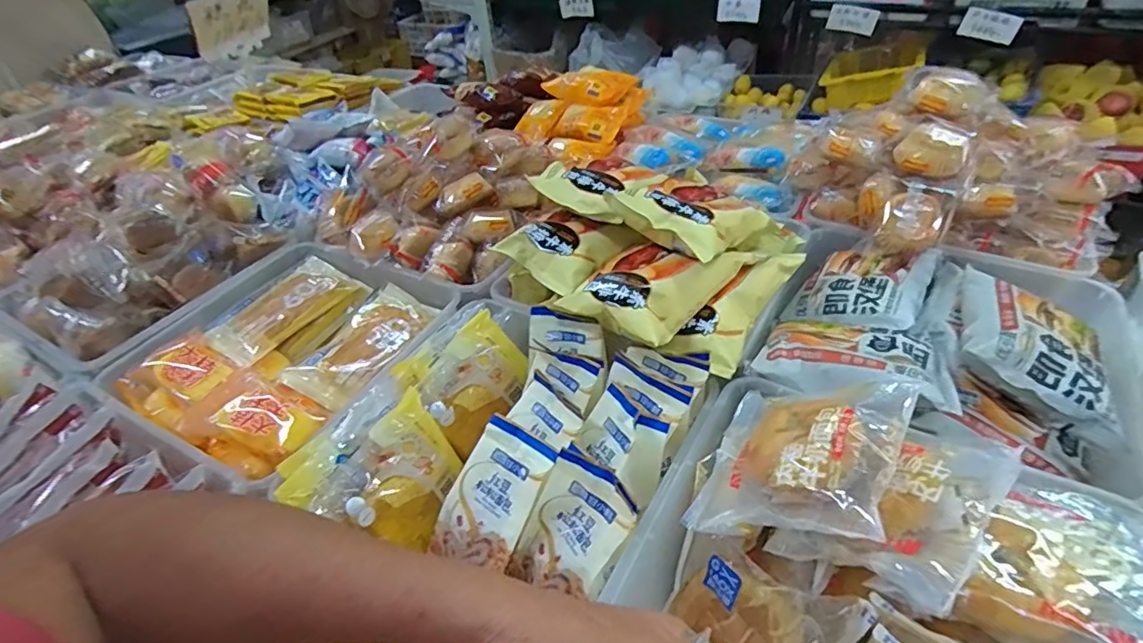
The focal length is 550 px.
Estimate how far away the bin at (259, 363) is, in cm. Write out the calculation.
Endpoints: (101, 383), (458, 296)
Physical span ≈ 36.7 cm
Span in pixels = √((458 − 101)² + (383 − 296)²) = 367 px
Depth = focal length × physical span / span in pixels = 550 × 36.7 / 367 = 55.0 cm
